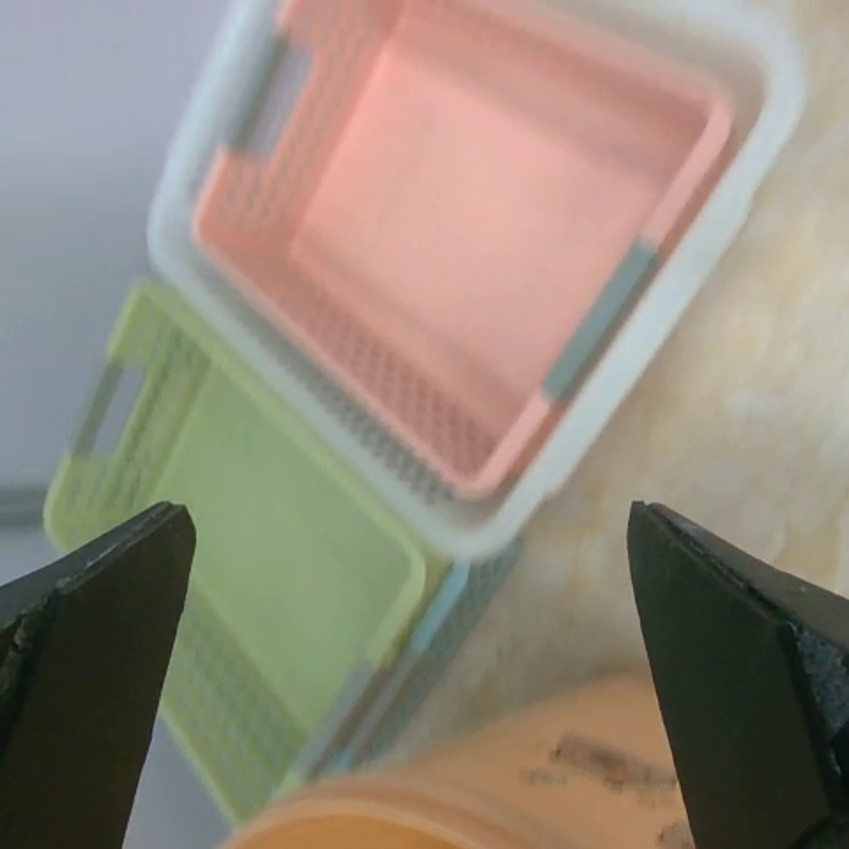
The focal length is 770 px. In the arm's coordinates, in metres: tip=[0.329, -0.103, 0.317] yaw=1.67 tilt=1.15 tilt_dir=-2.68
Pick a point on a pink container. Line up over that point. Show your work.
Pink container: pixel (464, 172)
Going straight down, the gripper lands at: (771, 536)
Gap right in the image ~ -0.162 m
Gap up in the image ~ 0.231 m
Image right, in the arm's axes = (cos(yaw), sin(yaw)) = (cos(1.67), sin(1.67)) = (-0.099, 0.995)
Image up, in the arm's axes = (-sin(yaw), cos(yaw)) = (-0.995, -0.099)
Move = gap right * image right + gap up * image up = -0.162 * (-0.099, 0.995) + 0.231 * (-0.995, -0.099) = (-0.214, -0.184) m
New position = tip + move = (0.329, -0.103) + (-0.214, -0.184) = (0.115, -0.287) m
Distance to move = sqrt((-0.214)**2 + (-0.184)**2) = 0.282 m
Lined up to begin with (within 0.02 m)? 0.282 >= 0.02, so no
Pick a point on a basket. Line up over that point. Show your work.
Basket: pixel (271, 317)
Going straight down, the gripper lands at: (771, 536)
Gap right in the image ~ -0.268 m
Gap up in the image ~ 0.138 m
Image right, in the arm's axes = (cos(yaw), sin(yaw)) = (cos(1.67), sin(1.67)) = (-0.099, 0.995)
Image up, in the arm's axes = (-sin(yaw), cos(yaw)) = (-0.995, -0.099)
Move = gap right * image right + gap up * image up = -0.268 * (-0.099, 0.995) + 0.138 * (-0.995, -0.099) = (-0.111, -0.280) m
New position = tip + move = (0.329, -0.103) + (-0.111, -0.280) = (0.218, -0.383) m
Distance to move = sqrt((-0.111)**2 + (-0.280)**2) = 0.301 m
Lined up to begin with (within 0.02 m)? 0.301 >= 0.02, so no
